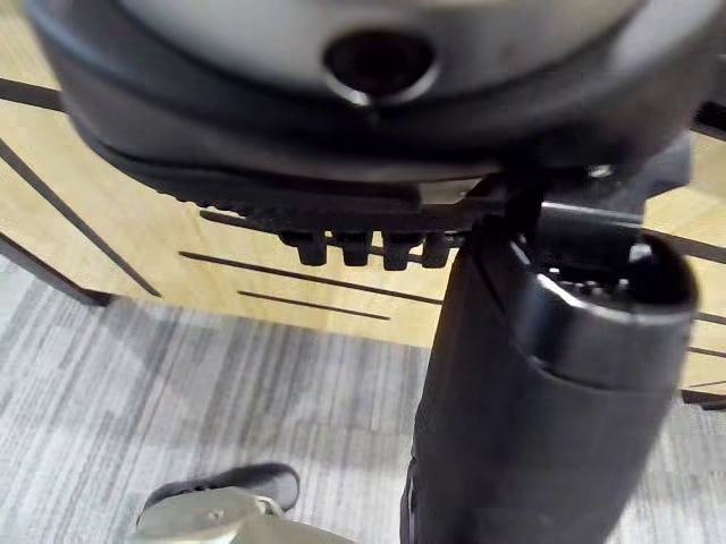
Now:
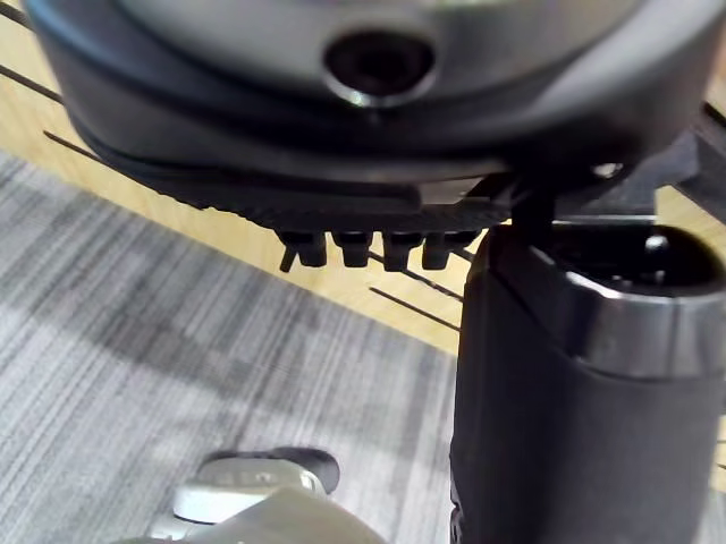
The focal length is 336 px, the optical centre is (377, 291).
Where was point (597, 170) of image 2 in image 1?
on the gripper
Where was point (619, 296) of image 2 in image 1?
moved
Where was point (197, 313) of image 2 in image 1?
[357, 395]
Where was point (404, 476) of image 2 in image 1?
hidden
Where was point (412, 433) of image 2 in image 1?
hidden
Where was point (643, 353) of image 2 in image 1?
moved
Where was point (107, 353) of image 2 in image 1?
[299, 452]
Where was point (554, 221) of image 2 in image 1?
moved
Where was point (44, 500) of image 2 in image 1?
out of view
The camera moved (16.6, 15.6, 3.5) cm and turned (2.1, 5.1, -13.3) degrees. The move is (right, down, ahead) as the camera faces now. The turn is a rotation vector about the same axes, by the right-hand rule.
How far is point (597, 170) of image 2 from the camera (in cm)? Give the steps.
Match in image 1: it moves with the camera, so can't triangulate
Depth by eye ≈ 5.1 cm
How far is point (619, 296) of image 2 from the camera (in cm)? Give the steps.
Match in image 1: it moved, so can't triangulate
Depth by eye ≈ 4.3 cm
